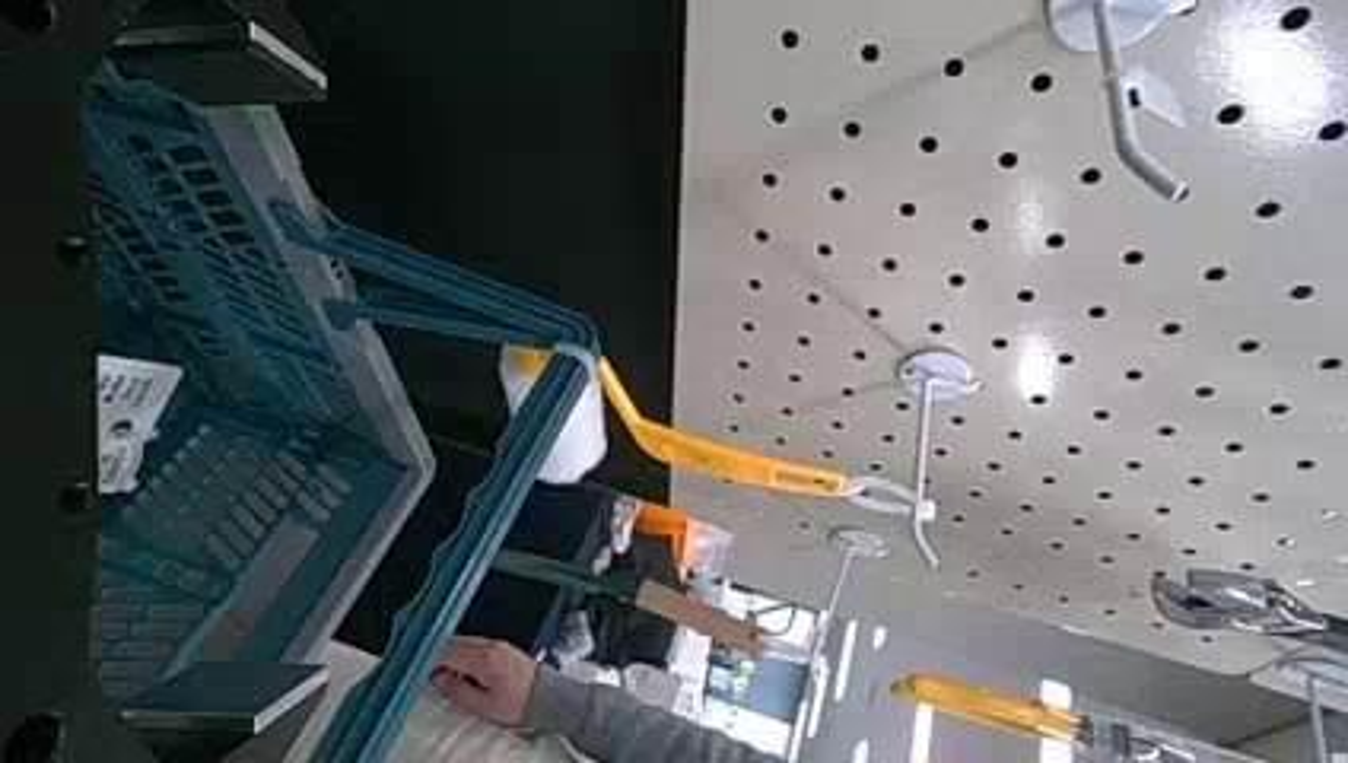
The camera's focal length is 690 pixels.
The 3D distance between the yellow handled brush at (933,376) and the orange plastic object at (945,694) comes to 192 millimetres.
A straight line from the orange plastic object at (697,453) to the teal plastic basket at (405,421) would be 150 millimetres long.
